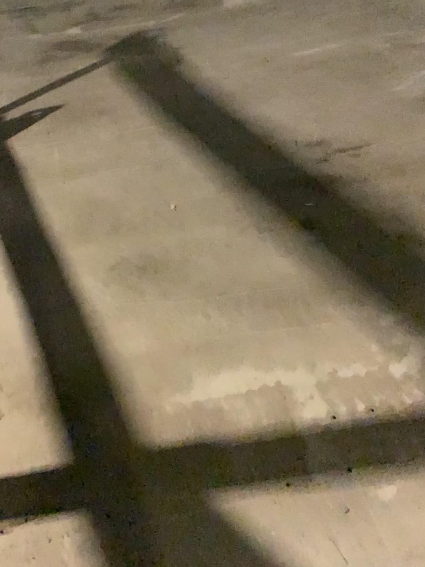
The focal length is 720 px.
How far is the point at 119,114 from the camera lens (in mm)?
4685

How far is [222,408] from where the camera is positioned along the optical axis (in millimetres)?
2756

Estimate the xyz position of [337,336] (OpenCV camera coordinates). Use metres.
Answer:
(0.51, 0.21, 2.98)

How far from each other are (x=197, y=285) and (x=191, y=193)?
0.77 metres

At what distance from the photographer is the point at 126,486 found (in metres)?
2.53

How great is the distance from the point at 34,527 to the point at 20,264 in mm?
1461

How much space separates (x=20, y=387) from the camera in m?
2.93

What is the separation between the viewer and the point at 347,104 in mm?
4502

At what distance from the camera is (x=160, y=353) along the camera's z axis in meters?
3.01

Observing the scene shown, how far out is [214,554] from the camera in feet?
7.54

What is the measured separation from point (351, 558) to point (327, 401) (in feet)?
2.02

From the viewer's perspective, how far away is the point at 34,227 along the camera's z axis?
149 inches

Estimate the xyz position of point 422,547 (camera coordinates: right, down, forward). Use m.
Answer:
(0.63, 0.78, 2.25)

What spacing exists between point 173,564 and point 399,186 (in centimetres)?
226

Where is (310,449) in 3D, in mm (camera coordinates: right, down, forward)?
(337, 567, 2560)

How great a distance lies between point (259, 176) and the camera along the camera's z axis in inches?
156

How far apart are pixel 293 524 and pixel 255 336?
862 mm

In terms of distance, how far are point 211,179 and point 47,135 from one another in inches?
49.2
